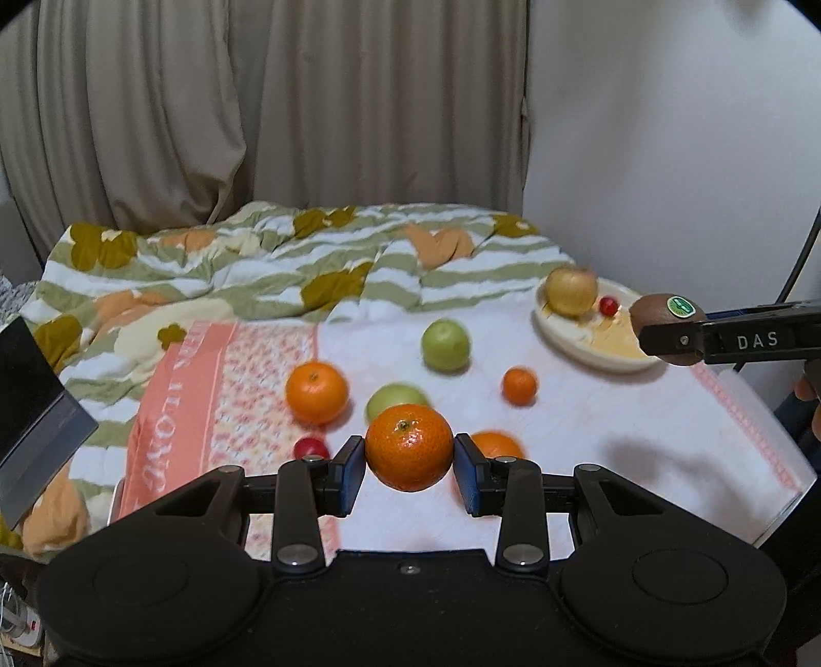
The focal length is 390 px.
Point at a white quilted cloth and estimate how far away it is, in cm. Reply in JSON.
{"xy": [589, 426], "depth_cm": 34.5}
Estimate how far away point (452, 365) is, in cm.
38.7
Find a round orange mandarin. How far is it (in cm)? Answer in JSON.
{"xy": [409, 446], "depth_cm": 13.8}
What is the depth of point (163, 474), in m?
0.277
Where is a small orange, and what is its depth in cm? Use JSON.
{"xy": [519, 385], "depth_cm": 35.4}
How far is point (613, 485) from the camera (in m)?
0.089
